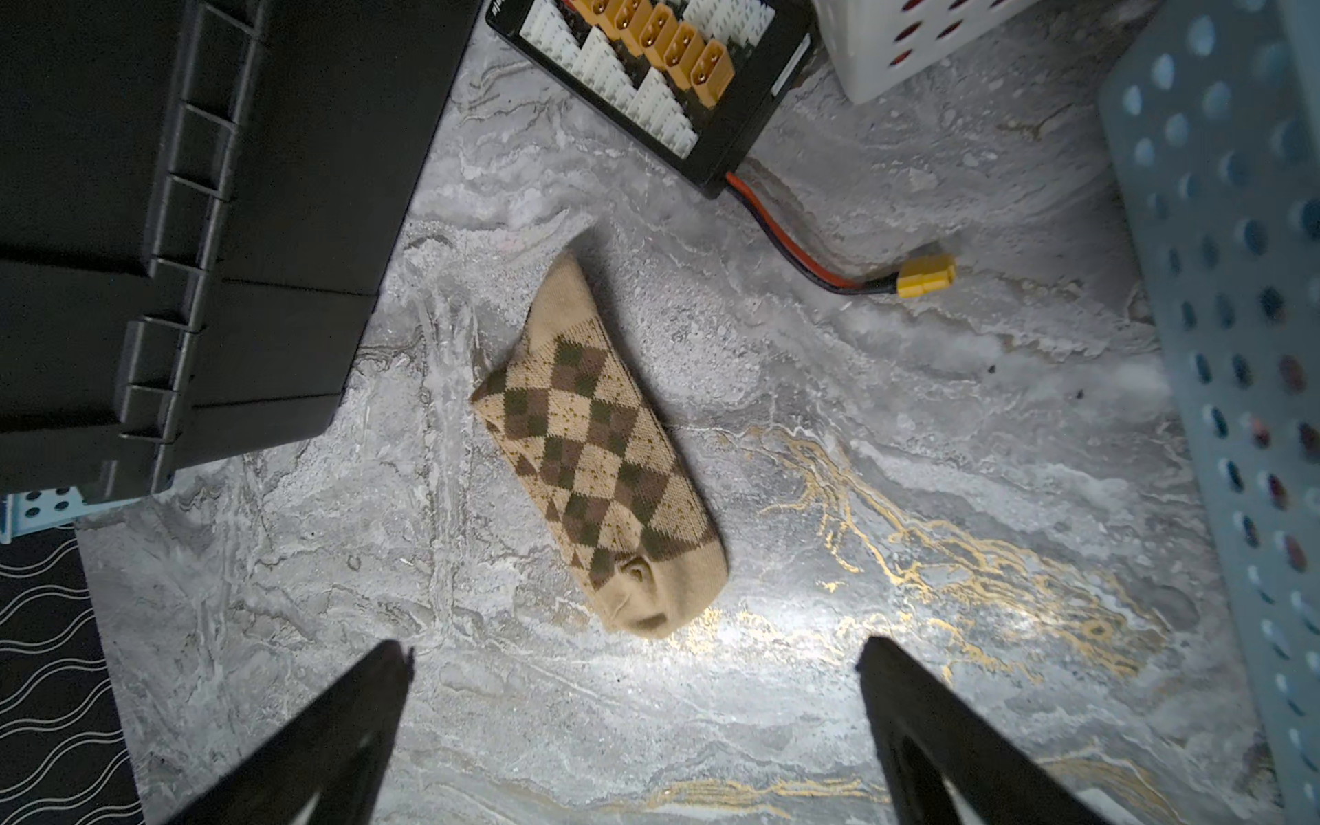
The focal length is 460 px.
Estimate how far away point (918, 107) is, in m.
0.175
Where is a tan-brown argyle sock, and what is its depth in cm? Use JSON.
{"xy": [561, 408], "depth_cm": 23.4}
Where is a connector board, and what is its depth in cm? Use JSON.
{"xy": [685, 67], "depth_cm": 18.5}
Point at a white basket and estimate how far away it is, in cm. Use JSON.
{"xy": [887, 38], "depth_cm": 13.7}
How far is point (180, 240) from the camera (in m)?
0.189
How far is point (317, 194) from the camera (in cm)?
22.6
